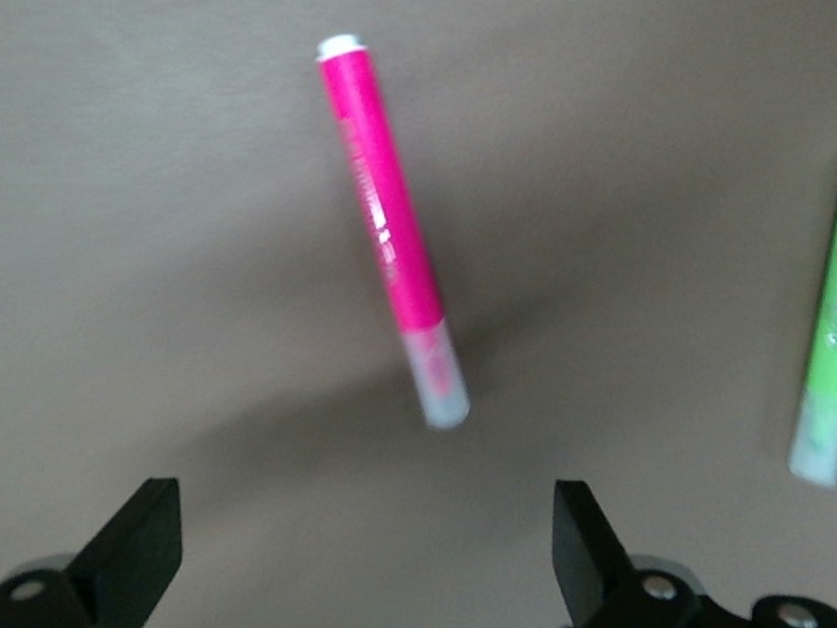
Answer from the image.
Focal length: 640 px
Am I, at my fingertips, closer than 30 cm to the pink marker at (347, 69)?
Yep

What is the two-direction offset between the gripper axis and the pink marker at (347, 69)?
0.8 cm to the left, 11.5 cm up

